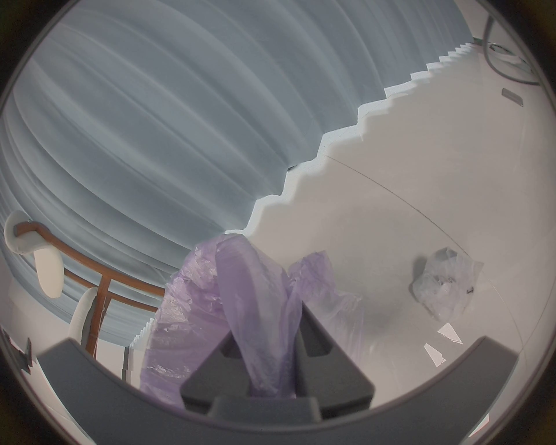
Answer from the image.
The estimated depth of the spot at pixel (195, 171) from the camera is 42.8 centimetres.
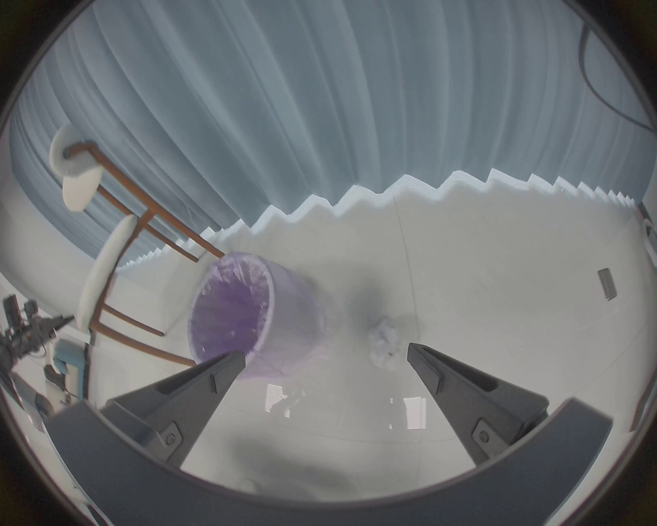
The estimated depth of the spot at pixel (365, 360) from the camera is 38.2 centimetres.
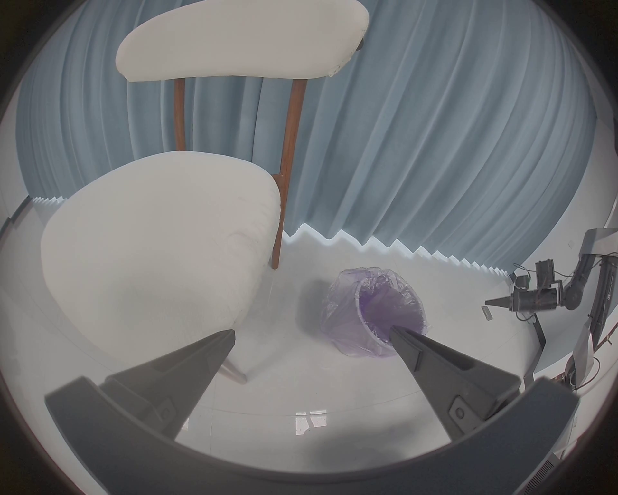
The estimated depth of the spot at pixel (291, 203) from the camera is 68.2 centimetres.
